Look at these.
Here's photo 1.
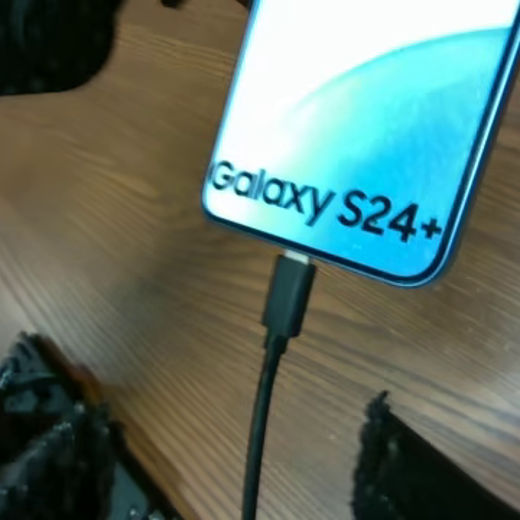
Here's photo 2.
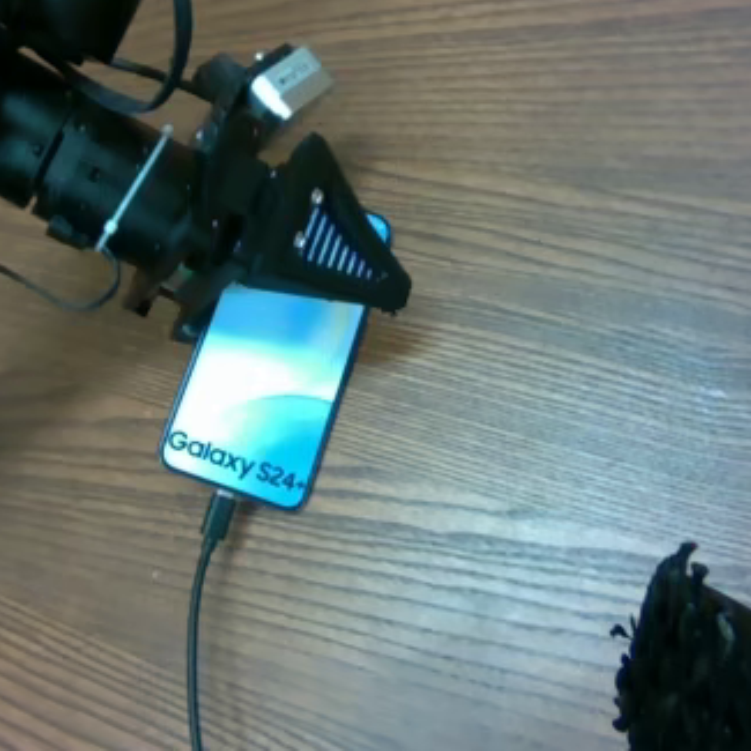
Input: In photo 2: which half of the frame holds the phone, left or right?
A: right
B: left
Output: B: left
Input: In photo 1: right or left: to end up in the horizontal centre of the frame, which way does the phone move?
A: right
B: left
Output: B: left
